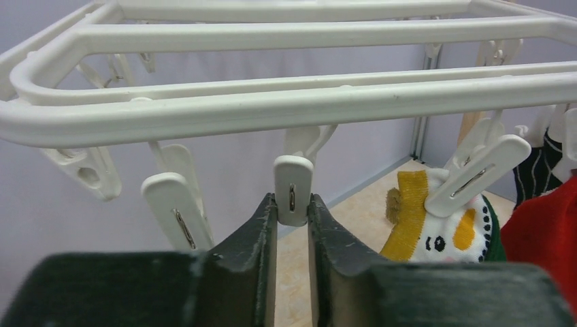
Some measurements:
Depth difference? the surface at column 227, row 222 vs. the surface at column 162, row 75. Give it in cm. Tell me briefly.
Answer:
Looks like 16.4 centimeters.
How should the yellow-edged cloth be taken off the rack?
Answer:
Squeeze its clip open, then gently remove it
For this image, is the camera closer to the surface at column 384, row 204 or not, when compared with the surface at column 248, row 34? Write 1 for yes and 0 for no.
Answer:
0
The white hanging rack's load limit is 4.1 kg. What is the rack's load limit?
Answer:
The rack's load limit is 4.1 kg.
Depth reading at the empty white clip @ column 294, row 189? Give it in cm. Tell me briefly.
Answer:
Looks like 12.0 centimeters.
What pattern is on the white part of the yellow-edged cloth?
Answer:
Black and yellow spots
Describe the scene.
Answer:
A white plastic hanging rack with clips fills the upper part of the view, with two dark gripper fingers reaching up to one of the clips. Colorful fabric items, including a red one and a yellow-edged one, hang on the right. Behind them are a pale wall and a light brown floor.
